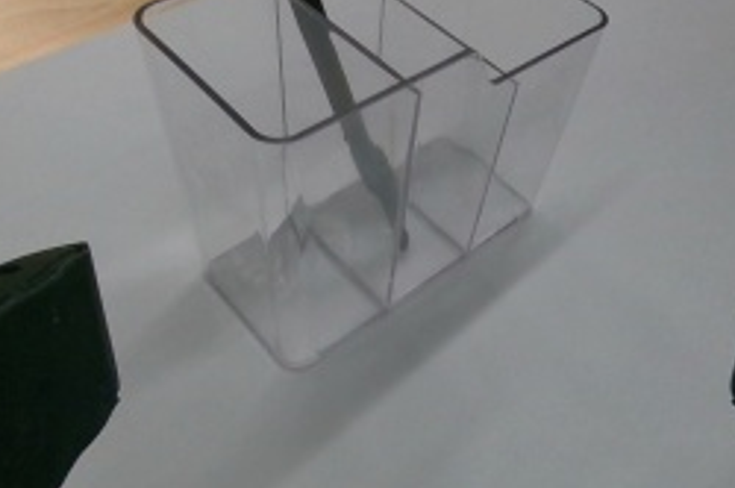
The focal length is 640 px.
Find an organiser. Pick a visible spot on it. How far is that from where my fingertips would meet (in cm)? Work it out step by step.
Where the fingertips would meet: pixel (416, 301), depth: about 10.8 cm
Organiser: pixel (363, 145), depth: about 15.0 cm
Ahead = object depth - fingertip depth = 15.0 - 10.8 = 4.2 cm
Right of the fingertips: about -1.1 cm
Down from the fingertips: about -3.9 cm
Distance = sqrt(ahead^2 + right^2 + down^2) = sqrt(4.2^2 + (-1.1)^2 + (-3.9)^2) = 5.8 cm
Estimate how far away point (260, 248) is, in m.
0.168
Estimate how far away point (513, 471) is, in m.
0.206
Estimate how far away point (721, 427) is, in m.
0.219
